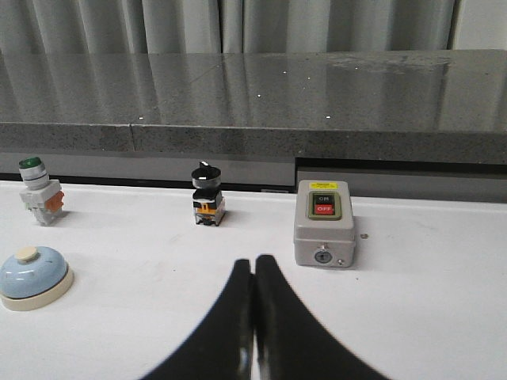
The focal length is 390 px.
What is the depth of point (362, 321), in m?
0.331
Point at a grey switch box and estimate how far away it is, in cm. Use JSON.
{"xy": [325, 231], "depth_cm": 37.2}
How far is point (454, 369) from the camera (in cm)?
28.7
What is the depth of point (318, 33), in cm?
101.7
